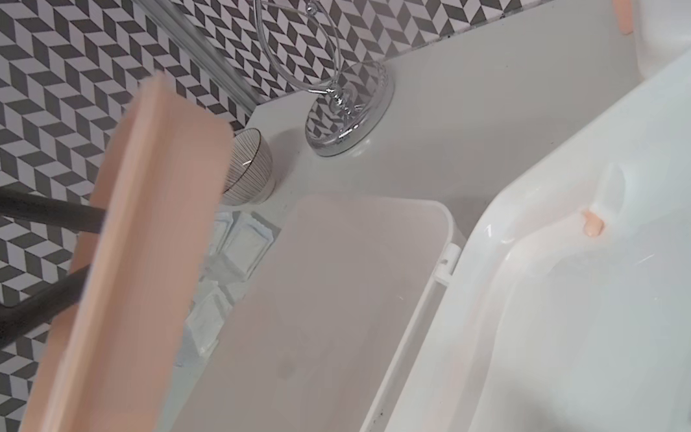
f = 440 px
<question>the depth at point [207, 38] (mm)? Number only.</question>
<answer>835</answer>
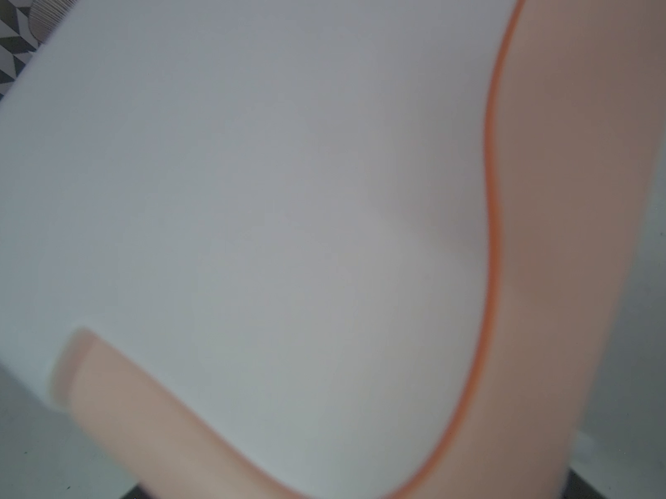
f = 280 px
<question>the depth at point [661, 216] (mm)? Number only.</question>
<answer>178</answer>
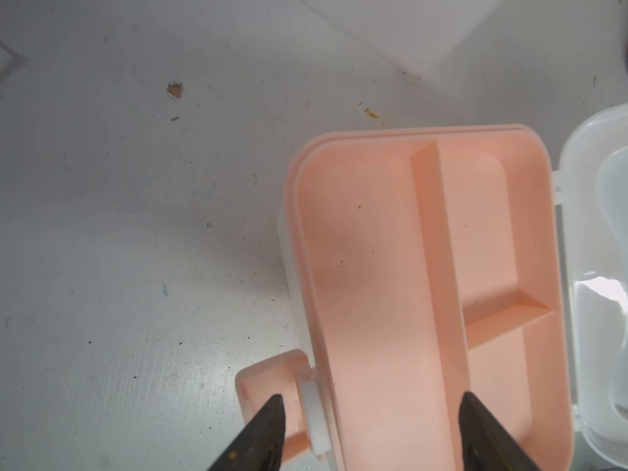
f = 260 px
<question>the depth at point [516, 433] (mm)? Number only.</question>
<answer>157</answer>
